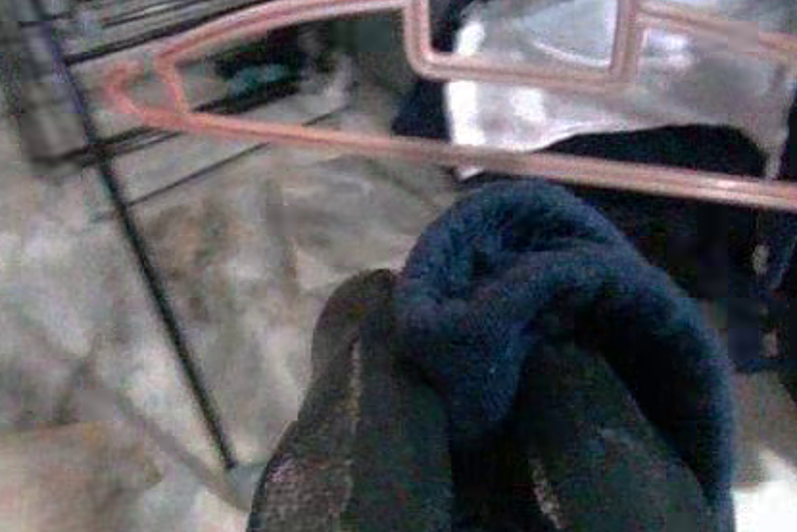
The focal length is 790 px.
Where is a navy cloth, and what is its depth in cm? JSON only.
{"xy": [519, 267], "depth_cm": 7.1}
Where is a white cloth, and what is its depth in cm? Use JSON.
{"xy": [690, 83], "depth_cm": 39.6}
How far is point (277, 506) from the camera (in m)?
0.06
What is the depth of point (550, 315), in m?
0.07
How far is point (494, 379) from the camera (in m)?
0.07
